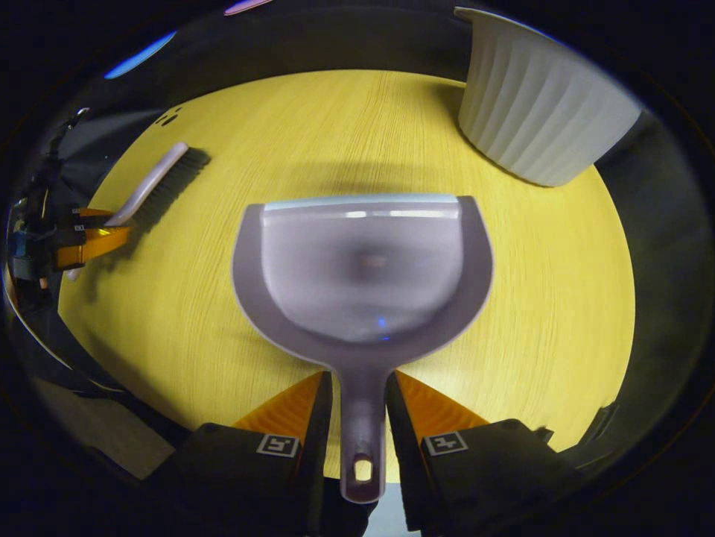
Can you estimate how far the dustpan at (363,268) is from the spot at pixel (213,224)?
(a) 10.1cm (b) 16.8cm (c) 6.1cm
b
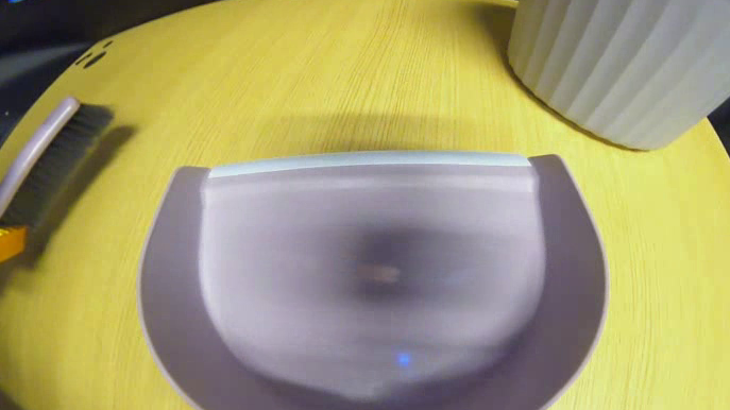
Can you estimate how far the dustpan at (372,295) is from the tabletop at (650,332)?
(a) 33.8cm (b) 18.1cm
b
